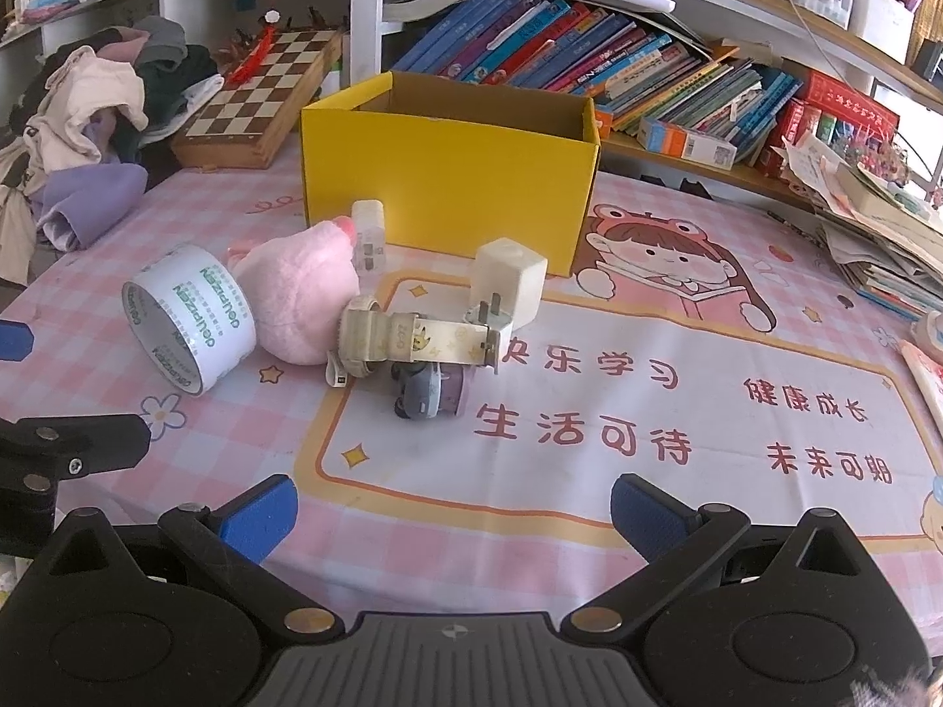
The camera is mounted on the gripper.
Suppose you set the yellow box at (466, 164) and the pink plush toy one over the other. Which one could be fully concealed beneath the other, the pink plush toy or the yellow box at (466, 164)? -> the pink plush toy
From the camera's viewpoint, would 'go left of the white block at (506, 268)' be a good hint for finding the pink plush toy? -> yes
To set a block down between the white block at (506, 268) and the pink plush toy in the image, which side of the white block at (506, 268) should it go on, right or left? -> left
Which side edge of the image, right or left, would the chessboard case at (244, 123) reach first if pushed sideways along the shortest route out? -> left
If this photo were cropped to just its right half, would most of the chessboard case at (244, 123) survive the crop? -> no
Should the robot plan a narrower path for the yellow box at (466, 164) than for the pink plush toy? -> no
